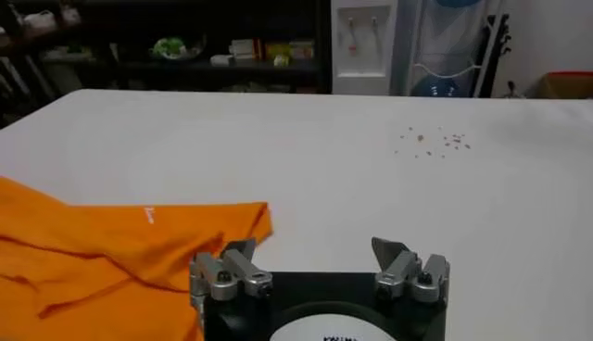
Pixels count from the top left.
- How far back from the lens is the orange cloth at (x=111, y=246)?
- approx. 13.9 inches
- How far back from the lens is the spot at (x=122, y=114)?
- approx. 26.0 inches
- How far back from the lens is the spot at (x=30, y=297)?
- approx. 12.6 inches
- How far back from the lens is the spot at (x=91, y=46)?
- approx. 89.3 inches
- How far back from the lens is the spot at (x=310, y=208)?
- approx. 15.4 inches
